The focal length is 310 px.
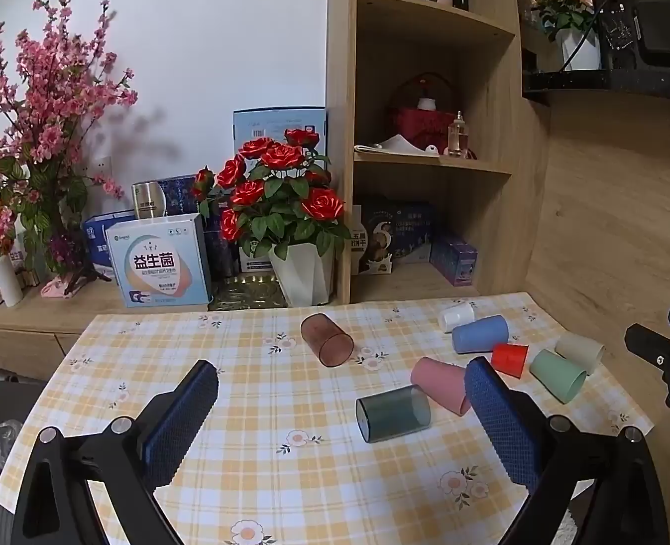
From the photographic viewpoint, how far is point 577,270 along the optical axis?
57.9 cm

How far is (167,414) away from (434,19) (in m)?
0.84

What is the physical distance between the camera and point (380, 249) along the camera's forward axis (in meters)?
0.92

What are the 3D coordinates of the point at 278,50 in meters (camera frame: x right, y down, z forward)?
(-0.182, -0.697, 0.768)

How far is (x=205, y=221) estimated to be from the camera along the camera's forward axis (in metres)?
0.81

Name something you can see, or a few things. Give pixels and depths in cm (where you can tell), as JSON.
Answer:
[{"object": "clear teal cup", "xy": [394, 413]}, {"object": "pink cup", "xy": [439, 383], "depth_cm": 43.0}, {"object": "checked tablecloth", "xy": [267, 465], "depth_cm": 34.8}, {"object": "brown clear cup", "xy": [327, 340]}]

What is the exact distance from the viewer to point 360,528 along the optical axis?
10.45 inches

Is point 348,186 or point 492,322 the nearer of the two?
point 492,322

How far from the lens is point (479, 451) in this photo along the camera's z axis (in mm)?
355

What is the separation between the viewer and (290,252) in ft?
2.18

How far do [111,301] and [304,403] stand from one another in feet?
2.41

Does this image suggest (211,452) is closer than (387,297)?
Yes

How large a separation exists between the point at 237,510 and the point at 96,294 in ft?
2.93

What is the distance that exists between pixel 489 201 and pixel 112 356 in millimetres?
1014

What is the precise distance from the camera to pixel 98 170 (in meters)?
0.82

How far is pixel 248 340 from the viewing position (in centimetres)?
60.6

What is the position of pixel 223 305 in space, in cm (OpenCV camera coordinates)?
(-29.8, 8.7, 77.6)
